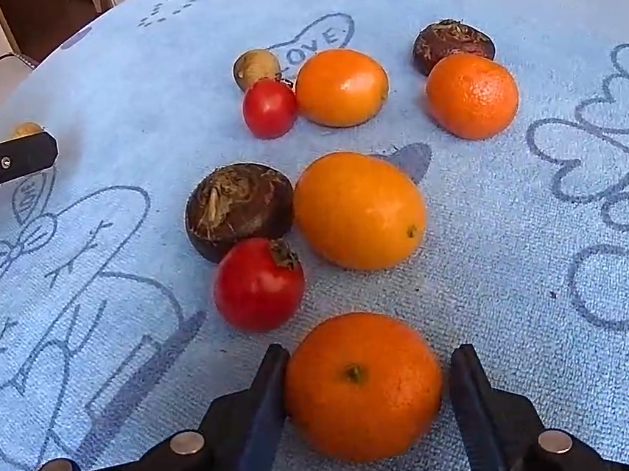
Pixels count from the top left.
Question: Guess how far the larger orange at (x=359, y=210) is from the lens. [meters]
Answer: 0.133 m

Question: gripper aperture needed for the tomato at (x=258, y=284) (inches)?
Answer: 1.1 in

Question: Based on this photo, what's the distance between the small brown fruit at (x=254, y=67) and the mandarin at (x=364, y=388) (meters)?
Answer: 0.183 m

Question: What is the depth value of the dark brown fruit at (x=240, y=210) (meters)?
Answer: 0.152 m

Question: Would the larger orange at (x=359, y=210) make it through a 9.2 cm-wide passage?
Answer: Yes

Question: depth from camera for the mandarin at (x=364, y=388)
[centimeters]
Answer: 9.7 cm

